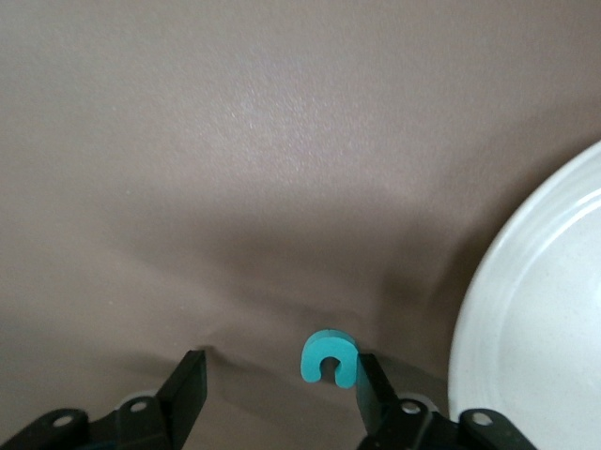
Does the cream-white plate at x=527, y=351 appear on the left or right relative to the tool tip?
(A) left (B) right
B

